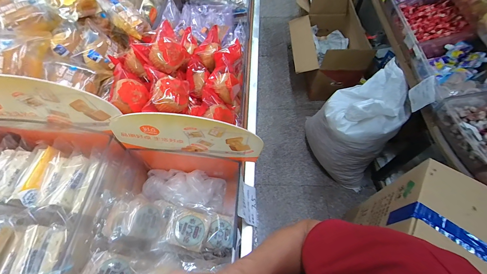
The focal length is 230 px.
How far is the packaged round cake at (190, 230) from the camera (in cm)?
45.2
